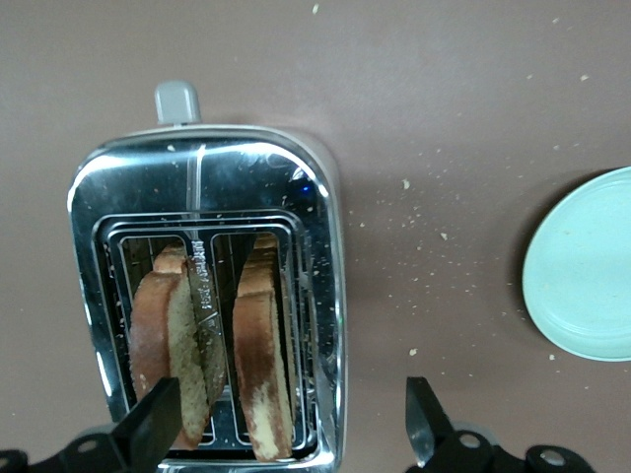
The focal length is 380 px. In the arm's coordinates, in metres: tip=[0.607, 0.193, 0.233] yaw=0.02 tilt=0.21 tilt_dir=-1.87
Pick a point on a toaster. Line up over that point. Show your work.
Toaster: pixel (197, 164)
Where the gripper would land: (306, 323)
Error right in the picture ≈ -0.054 m
Error up in the picture ≈ 0.090 m
Picture right, in the arm's axes = (cos(yaw), sin(yaw)) = (cos(0.02), sin(0.02)) = (1.000, 0.020)
Picture up, in the arm's axes = (-sin(yaw), cos(yaw)) = (-0.020, 1.000)
Move = error right * picture right + error up * picture up = -0.054 * (1.000, 0.020) + 0.090 * (-0.020, 1.000) = (-0.056, 0.089) m
Goal = tip + move = (0.607, 0.193) + (-0.056, 0.089) = (0.551, 0.282) m
Length of the move = sqrt((-0.056)^2 + 0.089^2) = 0.105 m
Lined up already (within 0.02 m)? 0.105 >= 0.02, so no
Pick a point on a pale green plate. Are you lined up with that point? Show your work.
Pale green plate: pixel (587, 267)
Where the gripper would land: (306, 323)
Error right in the picture ≈ 0.263 m
Error up in the picture ≈ -0.031 m, after correcting for the viewing angle (in raw pixels, the point is above the landing spot)
Picture right, in the arm's axes = (cos(yaw), sin(yaw)) = (cos(0.02), sin(0.02)) = (1.000, 0.020)
Picture up, in the arm's axes = (-sin(yaw), cos(yaw)) = (-0.020, 1.000)
Move = error right * picture right + error up * picture up = 0.263 * (1.000, 0.020) + (-0.031) * (-0.020, 1.000) = (0.264, -0.026) m
Goal = tip + move = (0.607, 0.193) + (0.264, -0.026) = (0.871, 0.167) m
Length of the move = sqrt(0.264^2 + (-0.026)^2) = 0.265 m
Lined up (within 0.02 m)? 0.265 >= 0.02, so no
